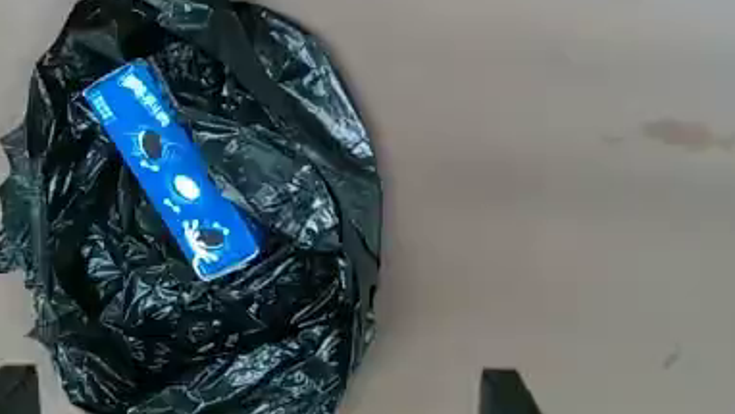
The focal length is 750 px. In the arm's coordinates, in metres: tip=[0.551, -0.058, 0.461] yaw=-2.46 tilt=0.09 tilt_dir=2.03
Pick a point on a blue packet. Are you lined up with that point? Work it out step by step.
Blue packet: pixel (172, 168)
Where the gripper would land: (313, 83)
Offset right in the image ≈ -0.105 m
Offset up in the image ≈ -0.060 m
Image right, in the arm's axes = (cos(yaw), sin(yaw)) = (cos(-2.46), sin(-2.46)) = (-0.777, -0.630)
Image up, in the arm's axes = (-sin(yaw), cos(yaw)) = (0.630, -0.777)
Move = offset right · image right + offset up · image up = -0.105 · (-0.777, -0.630) + (-0.060) · (0.630, -0.777) = (0.044, 0.113) m
New position = tip + move = (0.551, -0.058) + (0.044, 0.113) = (0.595, 0.055) m
Length of the move = √(0.044² + 0.113²) = 0.121 m
Lined up (within 0.02 m)? 0.121 ≥ 0.02, so no
